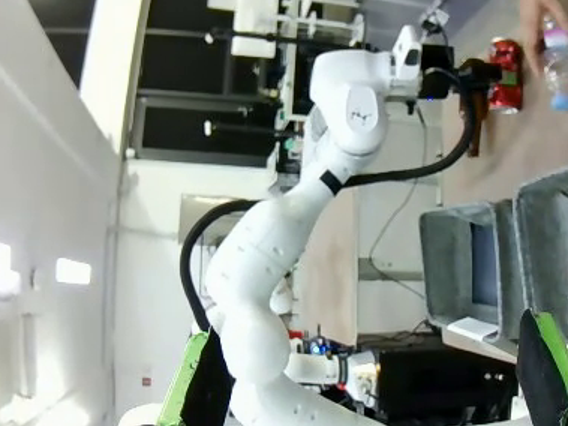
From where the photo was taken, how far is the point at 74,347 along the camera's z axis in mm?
3882

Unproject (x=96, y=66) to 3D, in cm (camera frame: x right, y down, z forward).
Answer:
(-183.7, -139.0, 495.3)

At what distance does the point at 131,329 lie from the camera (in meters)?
5.100

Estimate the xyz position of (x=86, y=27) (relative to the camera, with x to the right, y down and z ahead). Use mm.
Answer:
(-1982, -1790, 4930)

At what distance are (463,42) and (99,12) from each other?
3.712 metres

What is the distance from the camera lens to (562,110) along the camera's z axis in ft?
2.456

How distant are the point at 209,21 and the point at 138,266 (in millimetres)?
2711

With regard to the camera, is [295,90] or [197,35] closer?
[295,90]

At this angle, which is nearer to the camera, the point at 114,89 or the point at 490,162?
the point at 490,162

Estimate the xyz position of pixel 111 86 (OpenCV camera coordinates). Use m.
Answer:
(-1.670, -1.194, 4.968)

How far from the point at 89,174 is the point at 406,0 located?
2854 mm

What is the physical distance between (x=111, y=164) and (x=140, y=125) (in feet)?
2.037

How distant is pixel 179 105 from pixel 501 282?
5.173 m

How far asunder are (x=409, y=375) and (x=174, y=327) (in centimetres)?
365.4

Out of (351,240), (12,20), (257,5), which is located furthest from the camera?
(257,5)

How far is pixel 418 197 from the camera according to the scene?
9.615 ft

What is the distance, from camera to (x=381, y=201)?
2883 mm

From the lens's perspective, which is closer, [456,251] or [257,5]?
[456,251]

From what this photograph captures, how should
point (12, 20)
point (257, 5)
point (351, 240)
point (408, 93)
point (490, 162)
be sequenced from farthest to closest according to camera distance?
point (257, 5), point (12, 20), point (351, 240), point (490, 162), point (408, 93)

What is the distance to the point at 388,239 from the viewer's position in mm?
2864

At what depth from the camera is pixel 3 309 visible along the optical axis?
2652 mm

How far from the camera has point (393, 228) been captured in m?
2.881

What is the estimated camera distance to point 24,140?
292.5cm
